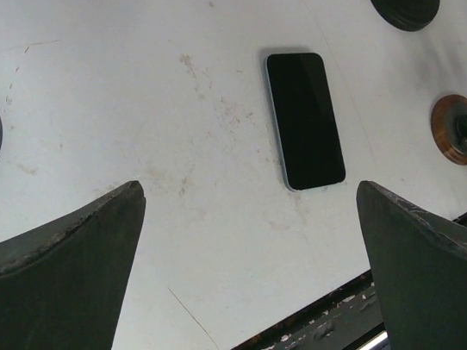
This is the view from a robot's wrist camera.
(1) Where's the phone stand at pixel (462,134) relative to the claw, left or right?
Solution: right
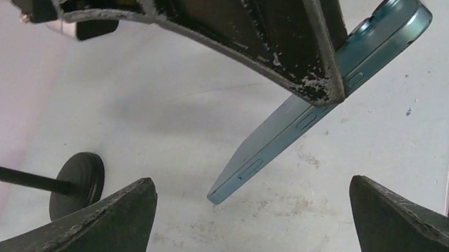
(2) Where's the phone at pixel (384,34) relative to the claw, left or right?
Solution: right
